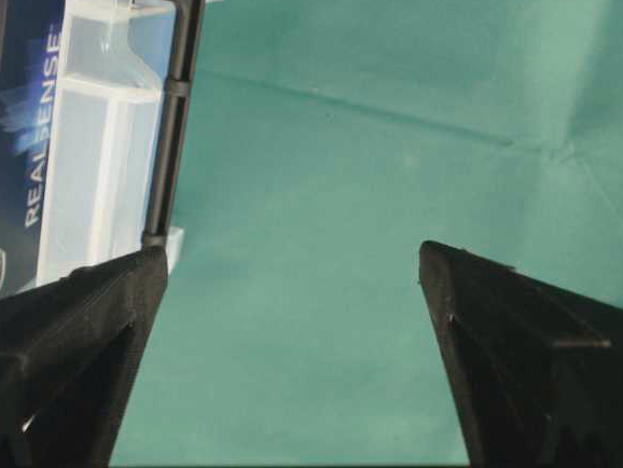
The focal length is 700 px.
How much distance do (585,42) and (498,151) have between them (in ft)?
0.199

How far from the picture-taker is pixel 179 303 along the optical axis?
0.376 m

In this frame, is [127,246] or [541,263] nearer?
[127,246]

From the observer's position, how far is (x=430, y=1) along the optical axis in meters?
0.316

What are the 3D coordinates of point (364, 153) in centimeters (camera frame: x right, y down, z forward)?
(2.6, -3.9, 34.2)

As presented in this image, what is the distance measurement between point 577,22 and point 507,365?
250 millimetres

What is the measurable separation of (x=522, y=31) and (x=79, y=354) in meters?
0.270

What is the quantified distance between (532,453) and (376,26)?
0.245m

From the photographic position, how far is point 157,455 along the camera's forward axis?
410 millimetres

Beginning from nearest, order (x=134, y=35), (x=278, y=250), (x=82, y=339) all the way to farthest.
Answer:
(x=82, y=339), (x=134, y=35), (x=278, y=250)

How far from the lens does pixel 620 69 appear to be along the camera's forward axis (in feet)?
1.049

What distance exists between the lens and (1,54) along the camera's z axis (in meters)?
0.231

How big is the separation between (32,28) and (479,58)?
0.629ft

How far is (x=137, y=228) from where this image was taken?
0.217 m

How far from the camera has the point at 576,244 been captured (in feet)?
1.144

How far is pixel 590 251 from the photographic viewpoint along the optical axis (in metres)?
0.349

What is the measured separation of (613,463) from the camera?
0.080 meters

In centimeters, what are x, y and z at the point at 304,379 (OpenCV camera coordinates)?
(-0.4, 8.0, 38.6)

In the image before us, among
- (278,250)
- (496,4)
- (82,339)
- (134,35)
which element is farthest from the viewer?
(278,250)

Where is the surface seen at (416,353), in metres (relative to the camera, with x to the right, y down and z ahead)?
(0.056, 0.064, 0.375)

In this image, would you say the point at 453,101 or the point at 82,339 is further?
the point at 453,101

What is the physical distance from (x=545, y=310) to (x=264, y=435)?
0.318 meters
